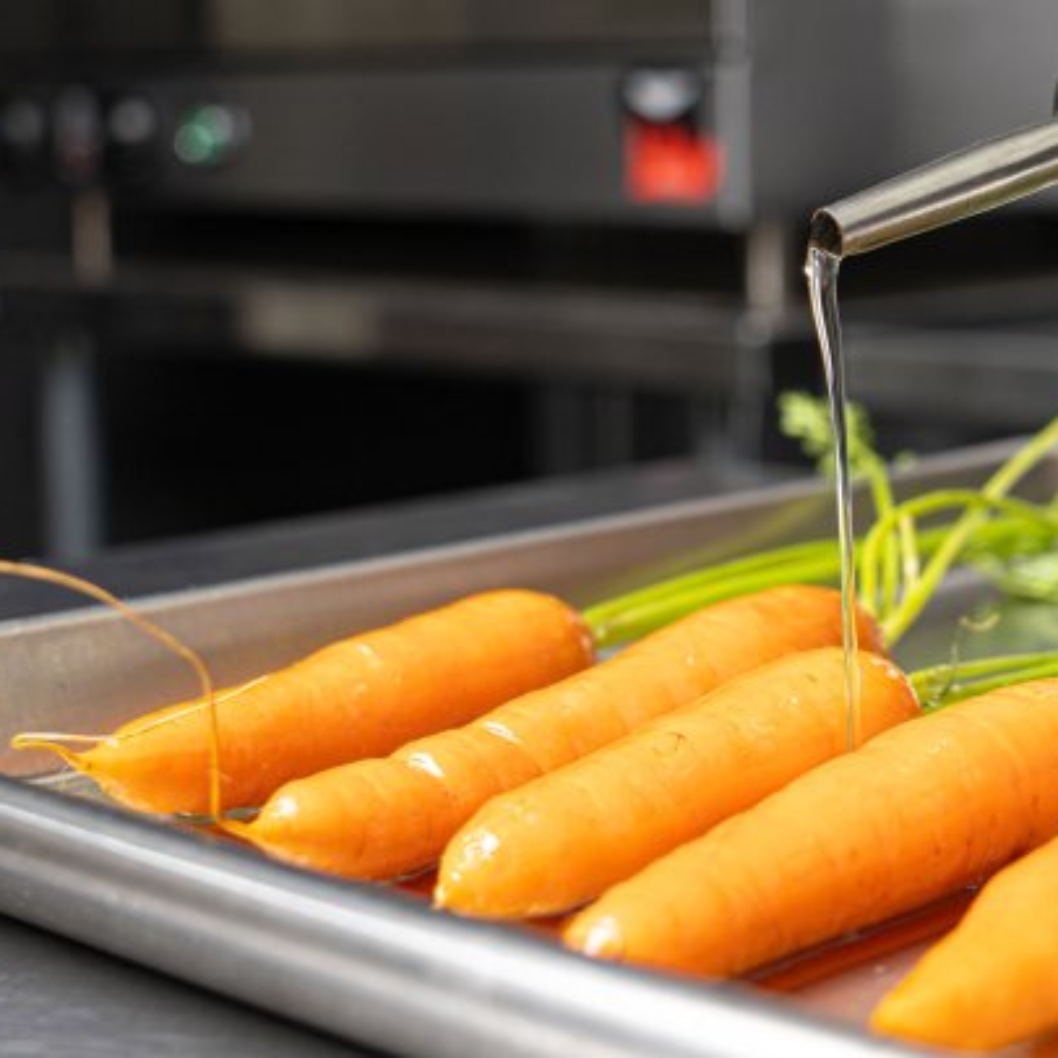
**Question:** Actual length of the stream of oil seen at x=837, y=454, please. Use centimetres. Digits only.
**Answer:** 9.1

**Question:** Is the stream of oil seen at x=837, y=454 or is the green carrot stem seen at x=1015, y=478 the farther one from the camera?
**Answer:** green carrot stem

